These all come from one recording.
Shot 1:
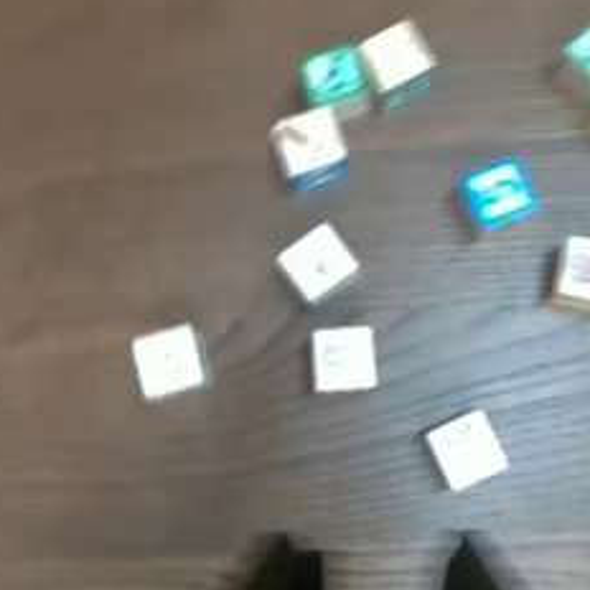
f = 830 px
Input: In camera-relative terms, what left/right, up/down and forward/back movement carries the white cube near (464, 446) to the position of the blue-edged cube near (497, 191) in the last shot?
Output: Right by 20 mm, up by 125 mm and forward by 22 mm
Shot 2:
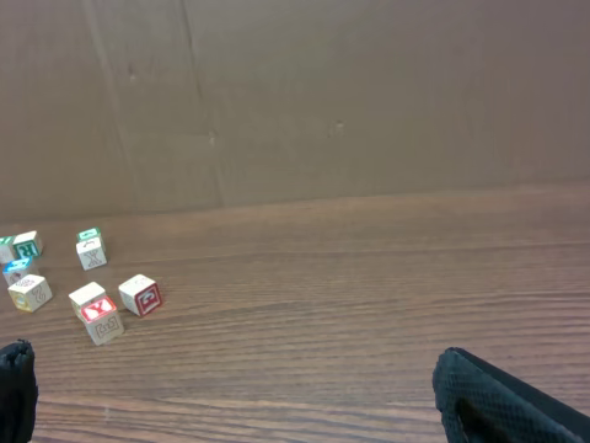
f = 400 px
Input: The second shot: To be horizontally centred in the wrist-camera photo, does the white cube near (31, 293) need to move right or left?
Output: Right
